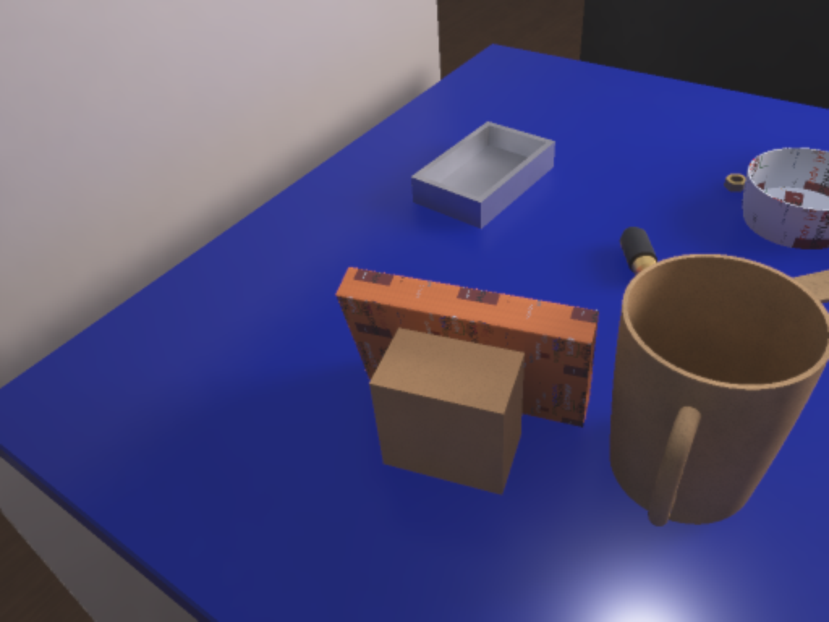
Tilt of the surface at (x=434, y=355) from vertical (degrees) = 90
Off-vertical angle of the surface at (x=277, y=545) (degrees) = 90
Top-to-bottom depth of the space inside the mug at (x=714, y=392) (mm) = 112
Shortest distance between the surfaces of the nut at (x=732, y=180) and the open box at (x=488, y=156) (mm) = 152
